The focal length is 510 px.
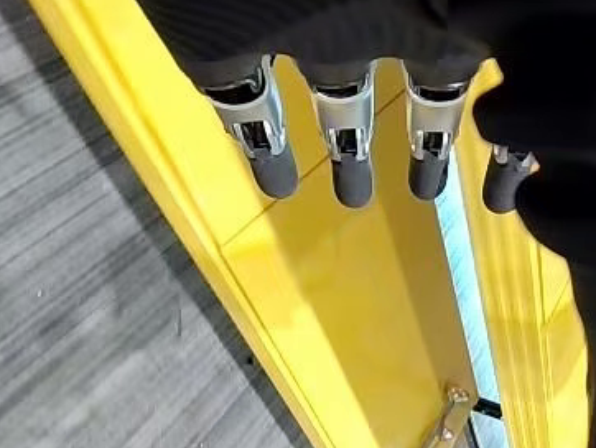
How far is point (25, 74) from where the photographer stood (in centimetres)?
64.4

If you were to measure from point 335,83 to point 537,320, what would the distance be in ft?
0.68

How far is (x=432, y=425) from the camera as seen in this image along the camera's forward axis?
912mm

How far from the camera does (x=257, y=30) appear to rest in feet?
0.31

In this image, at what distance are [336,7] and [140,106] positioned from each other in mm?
438

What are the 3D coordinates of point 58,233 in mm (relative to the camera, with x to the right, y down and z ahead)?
(-277, 15, 668)

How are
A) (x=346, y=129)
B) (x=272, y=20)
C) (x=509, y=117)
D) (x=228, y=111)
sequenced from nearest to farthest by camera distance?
(x=509, y=117), (x=272, y=20), (x=228, y=111), (x=346, y=129)

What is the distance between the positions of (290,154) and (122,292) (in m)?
0.60

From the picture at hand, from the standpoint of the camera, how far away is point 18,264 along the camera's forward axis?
0.64 meters

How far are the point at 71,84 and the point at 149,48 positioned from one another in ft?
0.75

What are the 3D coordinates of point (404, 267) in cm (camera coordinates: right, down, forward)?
(16.6, 6.7, 79.2)

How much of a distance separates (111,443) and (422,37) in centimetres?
76.4

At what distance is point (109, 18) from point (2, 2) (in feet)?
0.75

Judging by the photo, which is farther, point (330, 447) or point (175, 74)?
point (330, 447)

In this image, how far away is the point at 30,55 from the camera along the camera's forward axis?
0.65m

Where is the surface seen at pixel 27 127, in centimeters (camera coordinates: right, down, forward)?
(-29.2, -10.0, 64.6)

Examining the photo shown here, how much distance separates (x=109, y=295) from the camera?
70.9 centimetres

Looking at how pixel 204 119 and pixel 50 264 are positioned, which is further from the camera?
pixel 50 264

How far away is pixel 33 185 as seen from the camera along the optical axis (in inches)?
25.61

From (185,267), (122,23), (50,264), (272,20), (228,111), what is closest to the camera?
(272,20)

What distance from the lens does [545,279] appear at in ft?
0.90

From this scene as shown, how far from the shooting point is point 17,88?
25.11 inches

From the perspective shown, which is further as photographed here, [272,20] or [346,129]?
[346,129]
